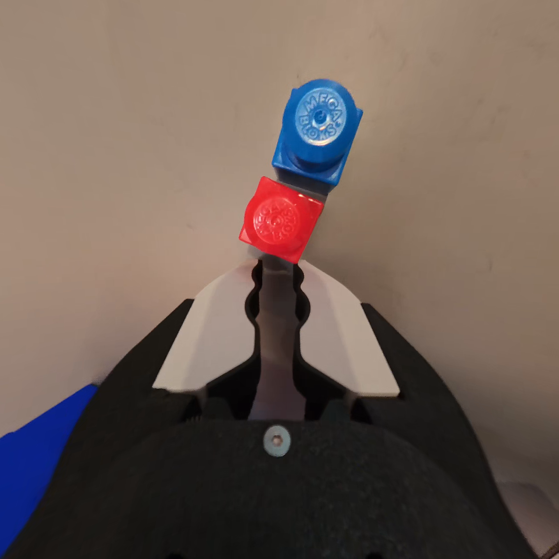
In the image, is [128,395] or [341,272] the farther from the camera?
[341,272]

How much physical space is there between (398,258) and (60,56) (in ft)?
0.753

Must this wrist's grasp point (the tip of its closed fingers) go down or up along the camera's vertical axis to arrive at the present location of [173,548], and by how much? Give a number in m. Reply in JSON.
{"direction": "down", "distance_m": 0.052}

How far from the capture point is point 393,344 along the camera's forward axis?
77 millimetres

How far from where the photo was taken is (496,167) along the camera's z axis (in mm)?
130

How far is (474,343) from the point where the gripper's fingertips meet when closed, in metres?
0.139

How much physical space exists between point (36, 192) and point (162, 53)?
119mm

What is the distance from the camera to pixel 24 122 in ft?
0.472

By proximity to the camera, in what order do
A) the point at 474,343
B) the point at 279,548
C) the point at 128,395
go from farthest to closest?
the point at 474,343 > the point at 128,395 > the point at 279,548

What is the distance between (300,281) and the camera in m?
0.114

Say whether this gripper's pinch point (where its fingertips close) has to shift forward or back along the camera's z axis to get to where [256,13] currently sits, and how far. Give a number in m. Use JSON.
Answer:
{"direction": "back", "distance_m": 0.022}

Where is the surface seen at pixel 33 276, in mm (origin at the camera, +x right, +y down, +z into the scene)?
(-177, -2, 169)

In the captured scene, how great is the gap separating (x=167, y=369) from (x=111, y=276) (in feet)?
0.435

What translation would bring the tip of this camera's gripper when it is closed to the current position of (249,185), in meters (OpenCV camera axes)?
(-0.018, -0.048, -0.001)

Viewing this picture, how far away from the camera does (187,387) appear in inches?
2.48

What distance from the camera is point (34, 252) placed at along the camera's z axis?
0.539ft

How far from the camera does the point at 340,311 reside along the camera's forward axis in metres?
0.090

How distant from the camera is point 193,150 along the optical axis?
5.53 inches

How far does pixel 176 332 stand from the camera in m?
0.079

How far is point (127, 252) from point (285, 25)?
6.30 inches

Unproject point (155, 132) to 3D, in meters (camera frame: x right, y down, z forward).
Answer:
(-0.074, -0.088, 0.140)

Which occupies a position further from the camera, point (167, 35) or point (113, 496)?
point (167, 35)

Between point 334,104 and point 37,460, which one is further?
point 37,460

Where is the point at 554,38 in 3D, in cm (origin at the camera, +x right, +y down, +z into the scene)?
(13.4, -11.8, 11.4)

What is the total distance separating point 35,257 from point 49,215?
0.033m

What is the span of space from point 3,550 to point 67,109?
0.716 ft

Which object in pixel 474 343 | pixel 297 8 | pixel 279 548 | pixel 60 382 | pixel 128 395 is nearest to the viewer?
pixel 279 548
